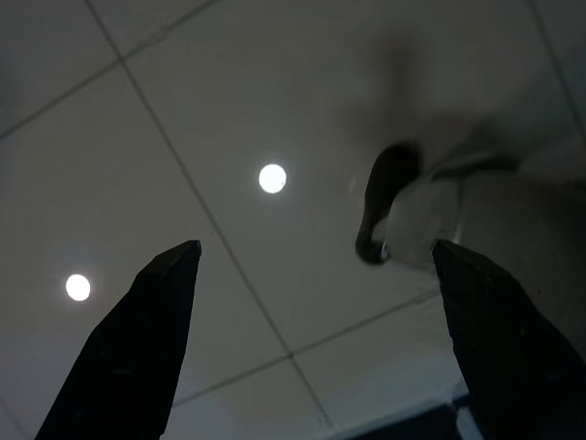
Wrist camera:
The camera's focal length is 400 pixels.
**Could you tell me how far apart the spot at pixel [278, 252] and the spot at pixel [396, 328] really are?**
228 mm

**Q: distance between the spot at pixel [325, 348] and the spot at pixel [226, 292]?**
191 mm

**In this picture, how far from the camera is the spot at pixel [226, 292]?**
656 mm

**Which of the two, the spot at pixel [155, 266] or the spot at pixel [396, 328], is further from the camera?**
the spot at pixel [396, 328]

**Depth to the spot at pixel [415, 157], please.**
579 mm

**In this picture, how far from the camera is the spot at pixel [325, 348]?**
661 mm

